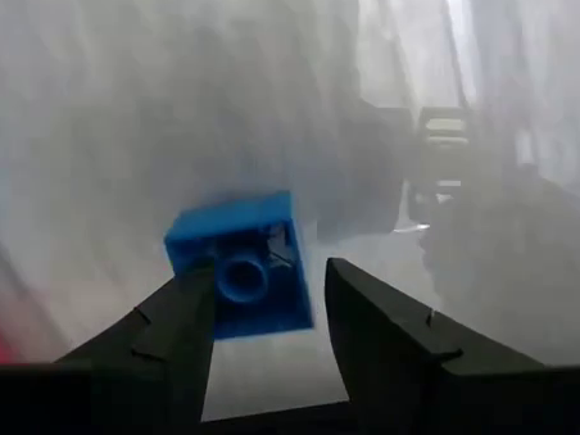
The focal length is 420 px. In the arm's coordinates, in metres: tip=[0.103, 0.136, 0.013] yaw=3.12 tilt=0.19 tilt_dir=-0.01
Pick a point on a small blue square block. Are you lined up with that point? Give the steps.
Small blue square block: pixel (241, 268)
Going straight down, the gripper lands at: (275, 274)
Gap right in the picture ~ -0.008 m
Gap up in the picture ~ 0.003 m
Picture right, in the arm's axes = (cos(yaw), sin(yaw)) = (cos(3.12), sin(3.12)) = (-1.000, 0.022)
Picture up, in the arm's axes = (-sin(yaw), cos(yaw)) = (-0.022, -1.000)
Move = gap right * picture right + gap up * picture up = -0.008 * (-1.000, 0.022) + 0.003 * (-0.022, -1.000) = (0.008, -0.003) m
New position = tip + move = (0.103, 0.136) + (0.008, -0.003) = (0.111, 0.133) m
Length of the move = sqrt(0.008**2 + (-0.003)**2) = 0.009 m
Lined up (within 0.02 m)? 0.009 < 0.02, so yes
